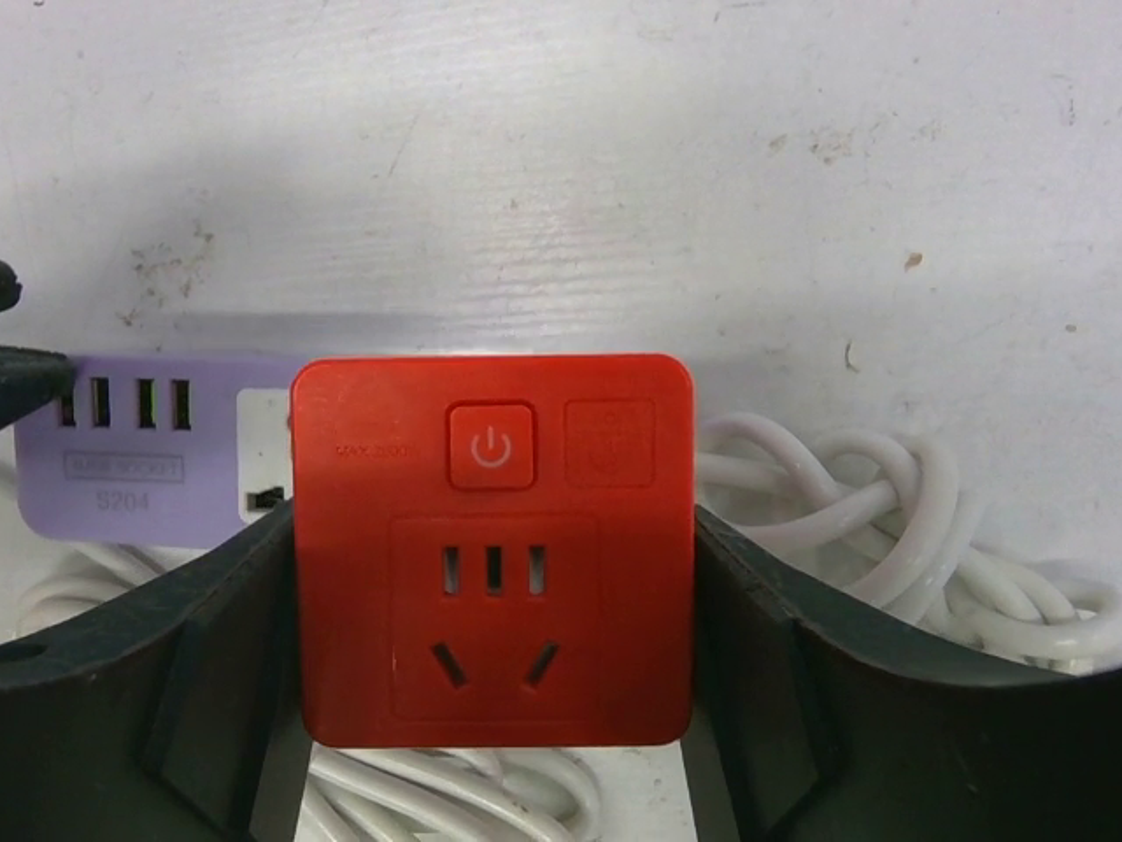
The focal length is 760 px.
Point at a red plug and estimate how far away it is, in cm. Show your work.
Pixel: (491, 542)
Opposite edges: (297, 549), (691, 549)
Size in pixels = 691 - 297 = 394 px
Physical size ≈ 5.7 cm
Distance from the camera = focal length × physical size / size in pixels = 760 × 5.7 / 394 = 11.0 cm
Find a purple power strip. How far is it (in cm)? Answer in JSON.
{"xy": [128, 467], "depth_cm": 19.1}
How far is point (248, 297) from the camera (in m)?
0.215
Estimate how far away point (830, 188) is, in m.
0.195
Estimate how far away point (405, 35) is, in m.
0.202
